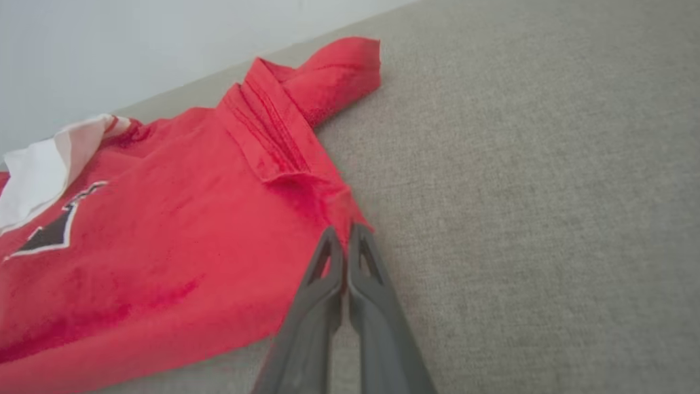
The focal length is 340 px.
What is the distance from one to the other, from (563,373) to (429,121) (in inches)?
5.59

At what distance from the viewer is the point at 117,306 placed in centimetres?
16.5

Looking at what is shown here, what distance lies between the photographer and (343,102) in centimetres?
23.0

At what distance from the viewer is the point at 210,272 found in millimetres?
163

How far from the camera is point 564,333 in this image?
0.109 m

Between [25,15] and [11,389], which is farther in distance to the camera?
[25,15]

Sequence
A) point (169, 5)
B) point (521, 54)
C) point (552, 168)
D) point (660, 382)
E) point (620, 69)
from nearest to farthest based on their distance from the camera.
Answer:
point (660, 382)
point (552, 168)
point (620, 69)
point (521, 54)
point (169, 5)

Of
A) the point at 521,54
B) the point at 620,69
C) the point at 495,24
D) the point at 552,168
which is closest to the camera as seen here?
the point at 552,168

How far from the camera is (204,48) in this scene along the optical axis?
567 mm

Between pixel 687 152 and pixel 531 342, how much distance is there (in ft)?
0.353

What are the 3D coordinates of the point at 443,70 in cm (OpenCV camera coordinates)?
(6.3, -8.5, 22.9)

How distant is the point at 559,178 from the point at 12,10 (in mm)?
798

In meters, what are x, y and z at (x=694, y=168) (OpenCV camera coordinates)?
(0.141, -0.012, 0.128)

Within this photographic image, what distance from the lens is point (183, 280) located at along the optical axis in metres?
0.165

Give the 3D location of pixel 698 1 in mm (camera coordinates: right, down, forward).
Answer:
(214, -121, 195)

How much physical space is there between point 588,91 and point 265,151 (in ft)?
0.592

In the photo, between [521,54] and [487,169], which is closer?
[487,169]

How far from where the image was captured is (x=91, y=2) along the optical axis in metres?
0.525

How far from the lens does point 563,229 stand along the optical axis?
13.1cm

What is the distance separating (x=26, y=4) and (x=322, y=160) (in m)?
0.663

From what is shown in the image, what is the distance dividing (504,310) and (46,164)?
0.373 meters

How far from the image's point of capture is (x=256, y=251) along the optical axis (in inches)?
6.44
